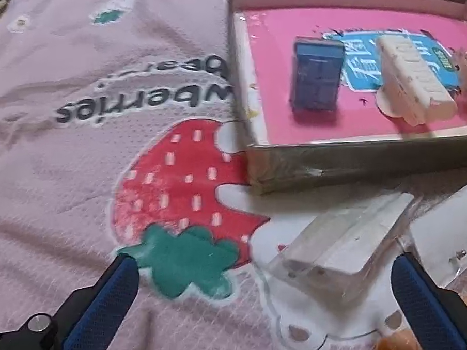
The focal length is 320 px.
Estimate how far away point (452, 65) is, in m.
0.248
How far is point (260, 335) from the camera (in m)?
0.125
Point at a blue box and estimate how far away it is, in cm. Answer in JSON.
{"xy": [314, 76], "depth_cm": 18.6}
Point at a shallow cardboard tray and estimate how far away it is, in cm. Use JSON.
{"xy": [367, 157], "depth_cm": 15.7}
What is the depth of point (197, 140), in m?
0.195
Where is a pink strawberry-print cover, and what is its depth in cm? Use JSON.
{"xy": [56, 152], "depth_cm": 19.0}
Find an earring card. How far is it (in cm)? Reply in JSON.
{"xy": [454, 224], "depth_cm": 14.1}
